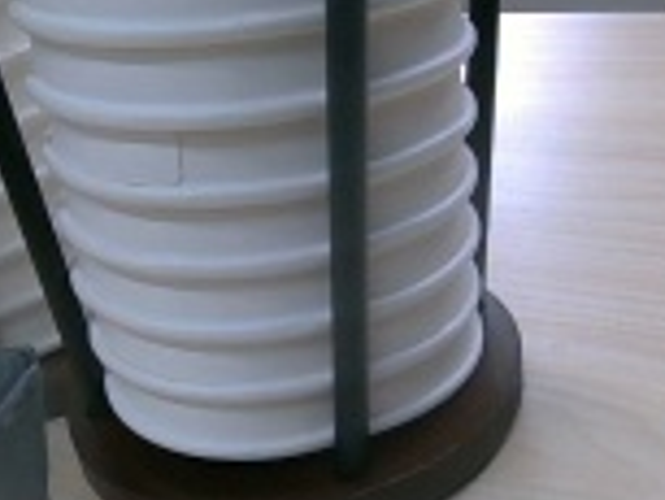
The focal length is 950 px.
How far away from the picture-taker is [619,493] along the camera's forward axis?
18.6cm

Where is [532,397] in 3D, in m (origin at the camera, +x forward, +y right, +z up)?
(0.219, 0.047, -0.035)

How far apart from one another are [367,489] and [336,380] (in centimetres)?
2.4

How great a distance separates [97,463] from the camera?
20.4cm

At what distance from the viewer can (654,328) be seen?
0.781 ft

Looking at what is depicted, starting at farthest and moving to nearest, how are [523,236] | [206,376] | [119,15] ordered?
[523,236], [206,376], [119,15]

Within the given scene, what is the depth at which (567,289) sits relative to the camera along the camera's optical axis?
0.856 ft

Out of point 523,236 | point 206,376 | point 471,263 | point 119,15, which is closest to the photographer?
point 119,15

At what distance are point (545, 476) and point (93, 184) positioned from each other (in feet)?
0.354

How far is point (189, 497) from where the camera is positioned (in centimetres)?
18.7

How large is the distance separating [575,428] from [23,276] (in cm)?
13.6

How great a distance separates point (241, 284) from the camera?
170 mm

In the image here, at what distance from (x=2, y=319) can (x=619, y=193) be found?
0.195 m

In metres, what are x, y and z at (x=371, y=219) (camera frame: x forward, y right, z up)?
(0.171, 0.007, 0.005)

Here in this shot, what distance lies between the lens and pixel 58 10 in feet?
0.529

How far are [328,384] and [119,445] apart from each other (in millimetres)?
56

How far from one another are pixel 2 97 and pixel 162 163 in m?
0.044

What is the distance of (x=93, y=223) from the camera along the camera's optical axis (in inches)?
7.03

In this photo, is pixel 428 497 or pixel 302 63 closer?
pixel 302 63

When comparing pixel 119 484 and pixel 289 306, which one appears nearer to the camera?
pixel 289 306

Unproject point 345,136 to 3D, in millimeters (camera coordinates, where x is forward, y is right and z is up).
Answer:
(155, 2, 18)

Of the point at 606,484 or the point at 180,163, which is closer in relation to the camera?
the point at 180,163

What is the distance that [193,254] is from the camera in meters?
0.169
